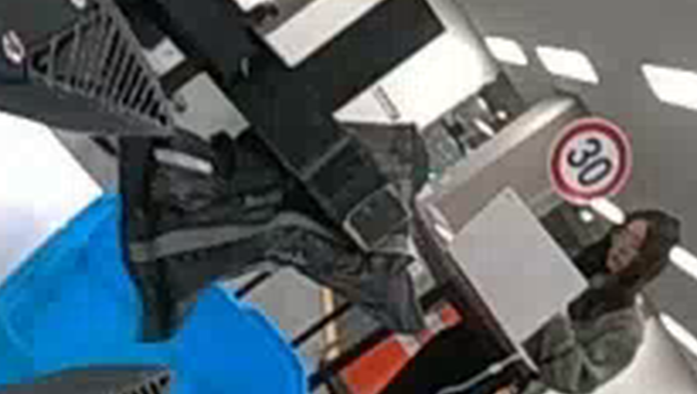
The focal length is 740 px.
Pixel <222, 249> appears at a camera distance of 29 centimetres.
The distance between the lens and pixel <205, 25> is 27 centimetres.
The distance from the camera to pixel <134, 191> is 29 centimetres.
